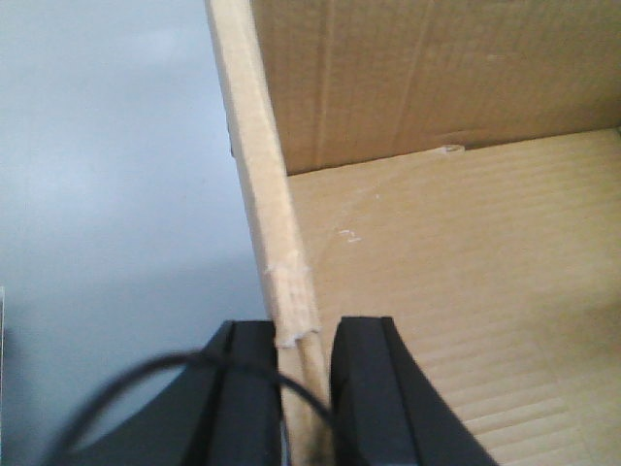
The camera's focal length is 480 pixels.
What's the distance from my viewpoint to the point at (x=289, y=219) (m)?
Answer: Approx. 0.106 m
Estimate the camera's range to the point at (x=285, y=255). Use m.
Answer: Approx. 0.102 m
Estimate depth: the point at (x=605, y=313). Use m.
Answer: Approx. 0.309 m
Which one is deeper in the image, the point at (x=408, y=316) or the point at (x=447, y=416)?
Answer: The point at (x=408, y=316)
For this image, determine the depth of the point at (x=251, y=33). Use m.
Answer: Approx. 0.139 m
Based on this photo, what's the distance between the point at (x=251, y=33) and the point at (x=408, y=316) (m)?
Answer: Approx. 0.217 m
